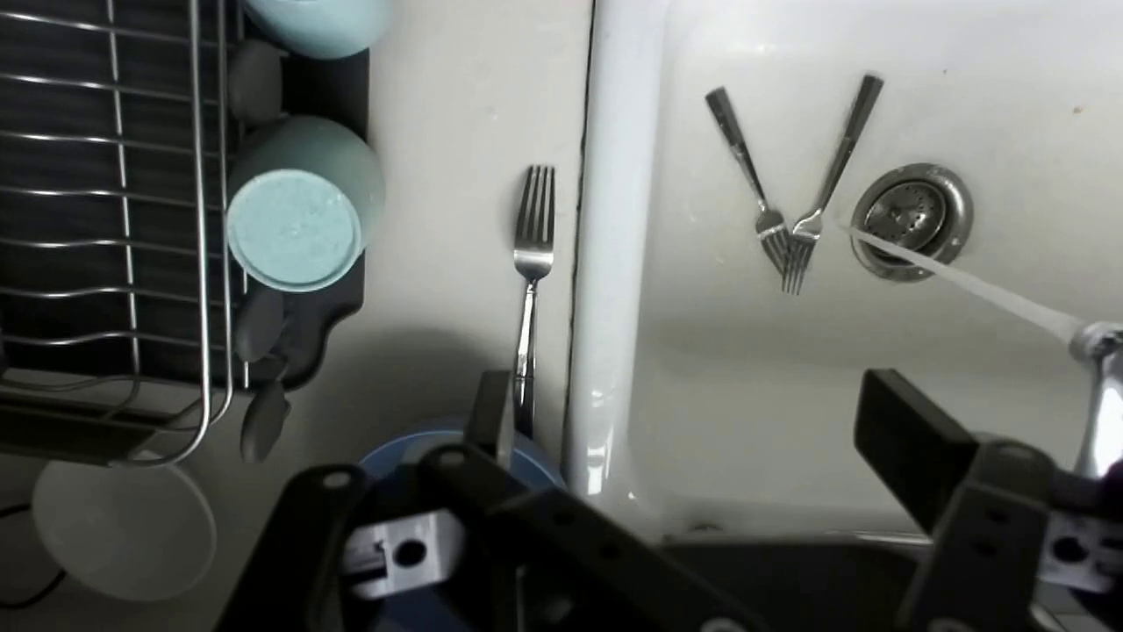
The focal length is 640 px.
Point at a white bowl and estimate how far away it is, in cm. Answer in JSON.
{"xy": [123, 531], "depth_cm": 49.8}
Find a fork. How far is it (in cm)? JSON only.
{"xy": [532, 233], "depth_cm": 42.4}
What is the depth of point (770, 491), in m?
0.503
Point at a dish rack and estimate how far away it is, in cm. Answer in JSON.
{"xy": [123, 188], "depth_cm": 38.6}
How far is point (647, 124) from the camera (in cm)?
40.5
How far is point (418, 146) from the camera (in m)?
0.417
